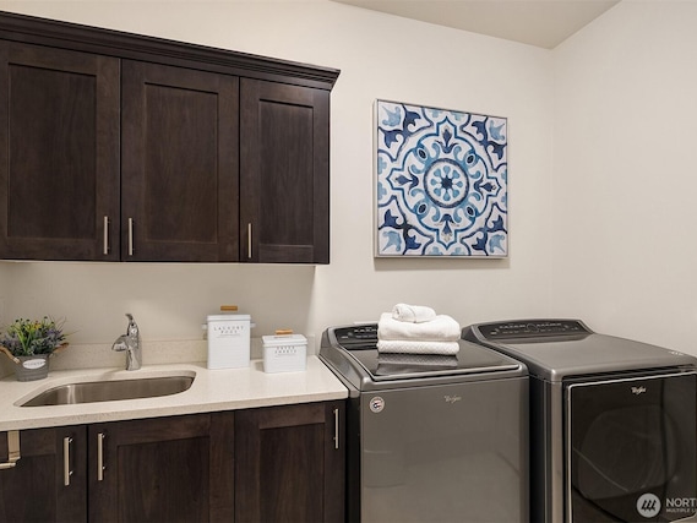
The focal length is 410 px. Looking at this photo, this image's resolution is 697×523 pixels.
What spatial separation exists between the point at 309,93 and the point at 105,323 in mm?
1331

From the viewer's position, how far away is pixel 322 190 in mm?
1756

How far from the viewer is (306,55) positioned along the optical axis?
6.78 feet

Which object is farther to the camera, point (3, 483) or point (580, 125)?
point (580, 125)

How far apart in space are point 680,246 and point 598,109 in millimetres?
872

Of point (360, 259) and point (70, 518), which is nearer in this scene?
point (70, 518)

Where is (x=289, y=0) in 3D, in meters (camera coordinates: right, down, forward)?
(-0.29, -1.29, 2.04)

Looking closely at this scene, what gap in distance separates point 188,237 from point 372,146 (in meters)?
1.07

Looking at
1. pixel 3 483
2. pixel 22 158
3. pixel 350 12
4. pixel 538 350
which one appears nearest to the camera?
pixel 3 483

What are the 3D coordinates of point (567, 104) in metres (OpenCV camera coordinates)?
(1.30, -0.93, 2.41)

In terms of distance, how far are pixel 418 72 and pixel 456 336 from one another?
57.7 inches

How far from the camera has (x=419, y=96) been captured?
227 centimetres

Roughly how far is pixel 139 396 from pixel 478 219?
1900 mm

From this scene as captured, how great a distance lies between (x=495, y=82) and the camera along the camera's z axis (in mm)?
2420

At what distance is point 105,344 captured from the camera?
1.81 m

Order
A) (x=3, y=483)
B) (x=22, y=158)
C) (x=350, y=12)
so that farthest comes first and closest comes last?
(x=350, y=12) > (x=22, y=158) > (x=3, y=483)

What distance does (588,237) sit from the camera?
2.25 meters

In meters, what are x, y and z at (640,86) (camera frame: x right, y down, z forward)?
(1.41, -0.85, 1.96)

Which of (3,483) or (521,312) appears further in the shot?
(521,312)

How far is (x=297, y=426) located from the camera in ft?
4.76

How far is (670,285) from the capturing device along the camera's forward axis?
5.96 ft

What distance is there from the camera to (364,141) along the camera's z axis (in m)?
2.16

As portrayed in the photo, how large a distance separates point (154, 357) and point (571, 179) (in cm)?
240
